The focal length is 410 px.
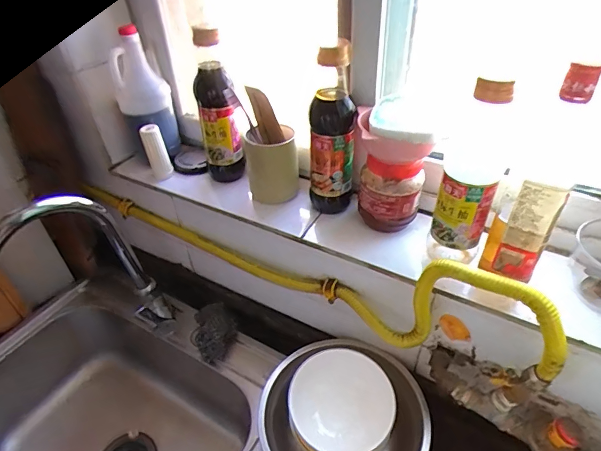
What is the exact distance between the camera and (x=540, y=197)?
0.415 metres

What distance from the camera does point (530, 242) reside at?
1.468ft

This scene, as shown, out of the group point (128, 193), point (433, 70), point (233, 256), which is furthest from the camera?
point (128, 193)

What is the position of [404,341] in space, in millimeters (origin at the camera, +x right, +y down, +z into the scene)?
(135, 151, 535)

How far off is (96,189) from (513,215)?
71.9 cm

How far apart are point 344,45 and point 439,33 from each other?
17.9cm

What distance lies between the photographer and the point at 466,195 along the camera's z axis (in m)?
0.457

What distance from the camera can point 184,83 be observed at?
0.714 metres

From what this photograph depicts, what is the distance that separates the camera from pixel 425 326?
516mm

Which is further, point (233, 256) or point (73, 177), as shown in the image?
point (73, 177)

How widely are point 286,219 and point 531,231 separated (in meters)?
0.372

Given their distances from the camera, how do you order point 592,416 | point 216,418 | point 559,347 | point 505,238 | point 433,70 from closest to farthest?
point 559,347 < point 505,238 < point 592,416 < point 433,70 < point 216,418

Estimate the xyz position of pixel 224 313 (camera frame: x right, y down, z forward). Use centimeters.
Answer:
(-14.1, 16.4, 77.0)

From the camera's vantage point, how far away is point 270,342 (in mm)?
748

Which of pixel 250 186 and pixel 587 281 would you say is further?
pixel 250 186

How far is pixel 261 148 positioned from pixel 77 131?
0.441 metres

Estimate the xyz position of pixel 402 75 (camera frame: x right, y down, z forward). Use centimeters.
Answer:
(14.1, -20.9, 57.4)

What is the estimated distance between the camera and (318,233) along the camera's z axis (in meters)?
0.627

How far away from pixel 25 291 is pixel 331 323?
0.588 meters

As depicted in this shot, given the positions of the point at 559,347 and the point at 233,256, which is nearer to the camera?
the point at 559,347

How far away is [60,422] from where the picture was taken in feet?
2.682

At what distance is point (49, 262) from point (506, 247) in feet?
2.539

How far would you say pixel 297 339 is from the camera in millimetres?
734
